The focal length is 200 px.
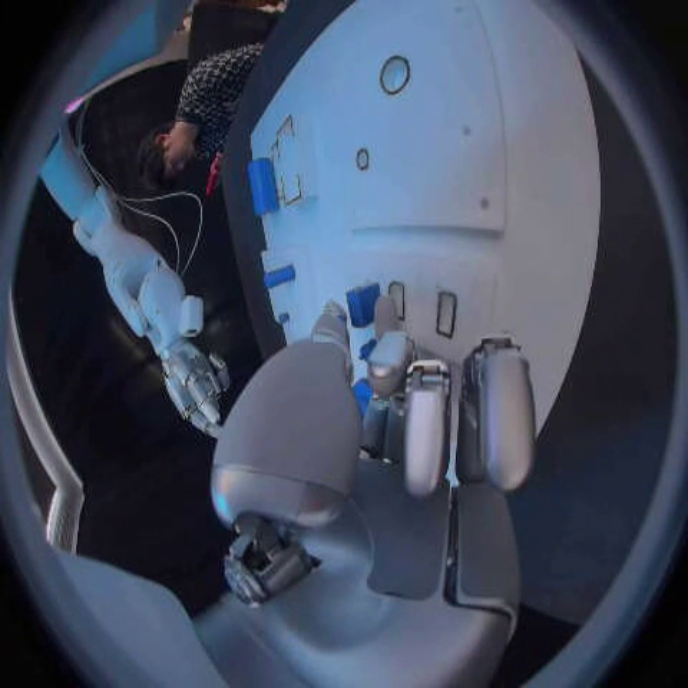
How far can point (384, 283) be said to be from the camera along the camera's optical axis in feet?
0.452

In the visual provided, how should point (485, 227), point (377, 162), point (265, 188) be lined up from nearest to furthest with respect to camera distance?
point (485, 227)
point (377, 162)
point (265, 188)

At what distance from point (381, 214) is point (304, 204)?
0.349ft

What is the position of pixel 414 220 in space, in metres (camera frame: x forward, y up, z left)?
(0.102, 0.059, -0.041)

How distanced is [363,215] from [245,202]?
32.1 centimetres

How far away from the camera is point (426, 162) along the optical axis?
0.276ft

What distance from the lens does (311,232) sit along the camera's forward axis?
0.613 ft

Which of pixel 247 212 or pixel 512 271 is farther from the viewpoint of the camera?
pixel 247 212

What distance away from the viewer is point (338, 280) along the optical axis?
175mm

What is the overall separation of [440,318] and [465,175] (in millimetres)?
68

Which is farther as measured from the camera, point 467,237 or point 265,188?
point 265,188

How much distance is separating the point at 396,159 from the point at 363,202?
36 mm

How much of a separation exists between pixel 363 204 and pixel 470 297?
0.088m

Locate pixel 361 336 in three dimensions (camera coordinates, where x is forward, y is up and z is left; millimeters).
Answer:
(187, 6, -15)

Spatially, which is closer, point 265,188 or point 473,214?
point 473,214

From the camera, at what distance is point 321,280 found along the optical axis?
0.195 m

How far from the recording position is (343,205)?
142 millimetres

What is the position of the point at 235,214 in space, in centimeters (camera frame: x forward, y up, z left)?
(38.5, 24.9, 26.5)

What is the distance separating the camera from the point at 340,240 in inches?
6.29

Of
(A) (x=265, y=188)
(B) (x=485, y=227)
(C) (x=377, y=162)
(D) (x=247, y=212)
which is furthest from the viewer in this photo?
(D) (x=247, y=212)

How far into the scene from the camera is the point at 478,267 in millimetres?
88

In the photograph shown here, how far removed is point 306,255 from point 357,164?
10.4cm

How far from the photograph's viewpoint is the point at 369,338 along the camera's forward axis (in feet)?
0.593
